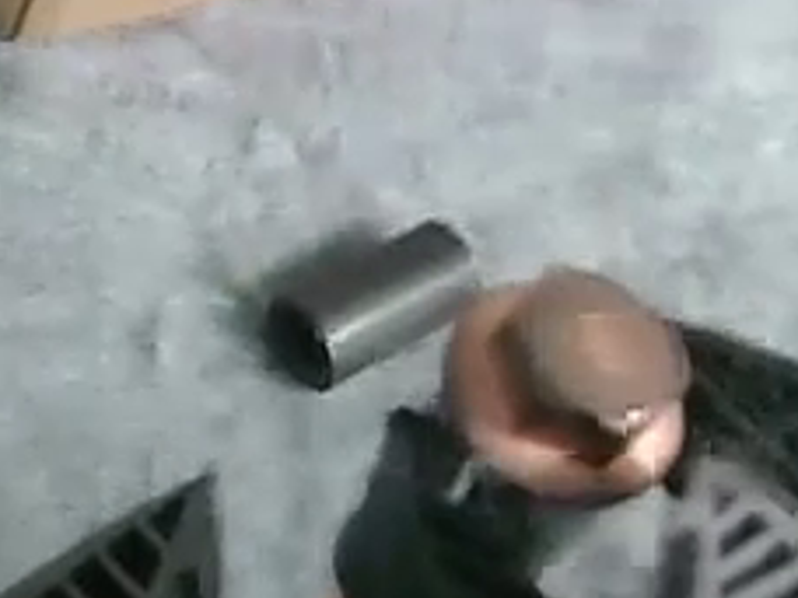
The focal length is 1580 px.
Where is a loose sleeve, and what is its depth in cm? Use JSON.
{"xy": [362, 302], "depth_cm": 22.1}
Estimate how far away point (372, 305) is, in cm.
22.1
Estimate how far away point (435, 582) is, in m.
0.117
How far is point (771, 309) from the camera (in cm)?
24.7
